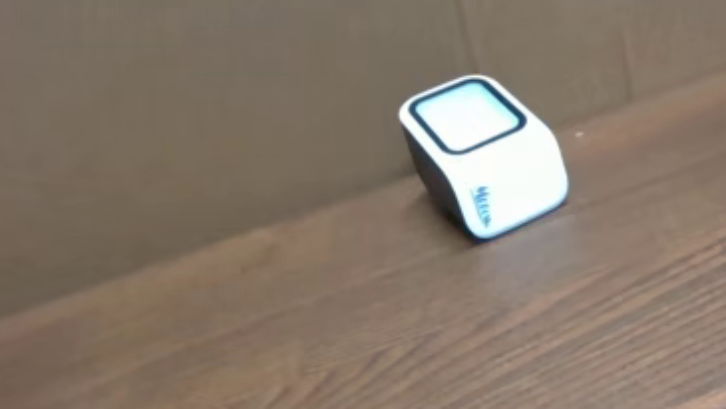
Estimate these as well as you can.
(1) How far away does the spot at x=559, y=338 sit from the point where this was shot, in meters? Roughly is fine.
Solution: 0.36 m.
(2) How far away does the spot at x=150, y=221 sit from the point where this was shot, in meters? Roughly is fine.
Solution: 0.66 m.
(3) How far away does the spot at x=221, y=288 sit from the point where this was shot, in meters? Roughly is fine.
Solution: 0.55 m.
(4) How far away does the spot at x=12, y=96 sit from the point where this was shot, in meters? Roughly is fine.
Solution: 0.60 m.
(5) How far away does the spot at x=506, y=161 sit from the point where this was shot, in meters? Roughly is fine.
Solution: 0.47 m.
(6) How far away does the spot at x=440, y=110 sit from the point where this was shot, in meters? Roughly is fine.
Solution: 0.52 m.
